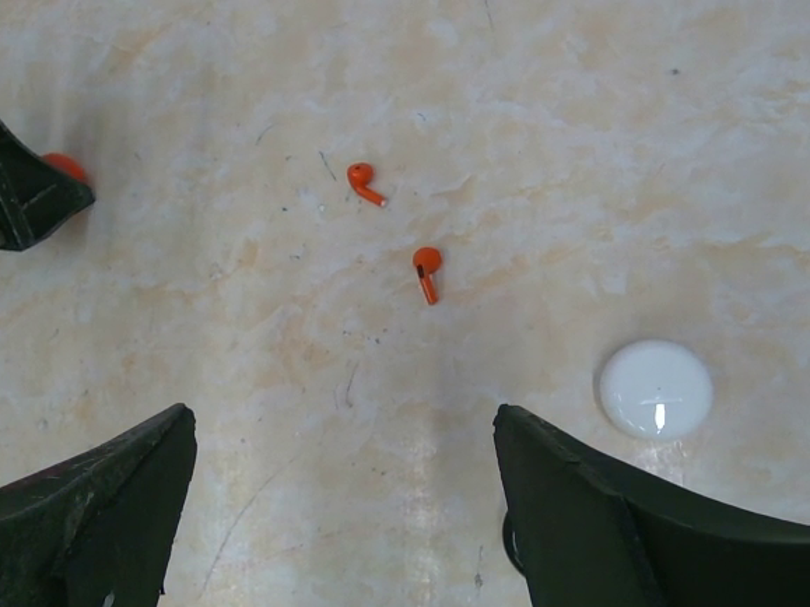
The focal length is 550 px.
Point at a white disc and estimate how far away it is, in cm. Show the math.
Pixel: (656, 388)
Opposite edges: (656, 340), (656, 438)
Size in pixels = 438 - 340 = 98 px
Actual size: about 4.7 cm
Distance = focal length * actual size / size in pixels = 550 * 4.7 / 98 = 26.4 cm
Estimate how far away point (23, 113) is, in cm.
44.4
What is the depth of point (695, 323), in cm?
27.4
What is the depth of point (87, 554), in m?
0.087
